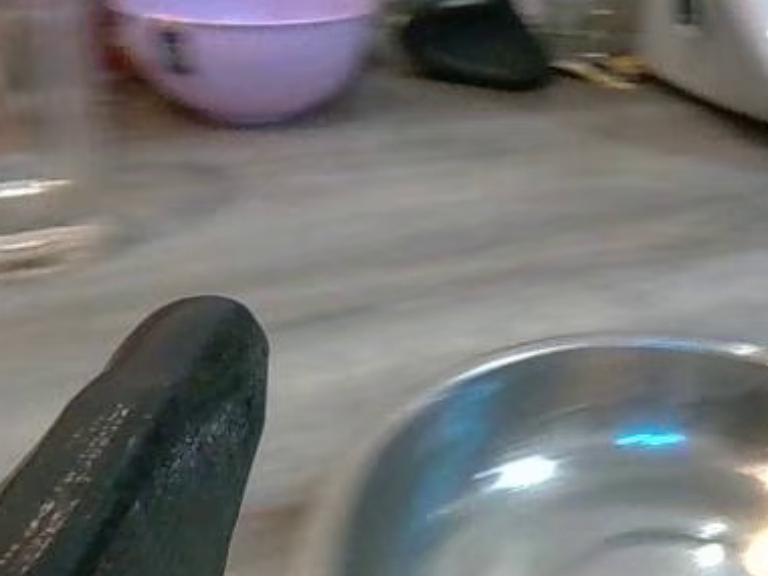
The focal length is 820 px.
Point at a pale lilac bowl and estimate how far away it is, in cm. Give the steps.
Position in the image: (239, 51)
Opposite edges: (128, 52), (366, 52)
Size in pixels = 366 - 128 = 238 px
True size ≈ 13.2 cm
Distance = focal length * true size / size in pixels = 820 * 13.2 / 238 = 45.5 cm
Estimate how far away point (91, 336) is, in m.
0.264
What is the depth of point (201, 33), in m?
0.414
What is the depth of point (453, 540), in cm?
17.9
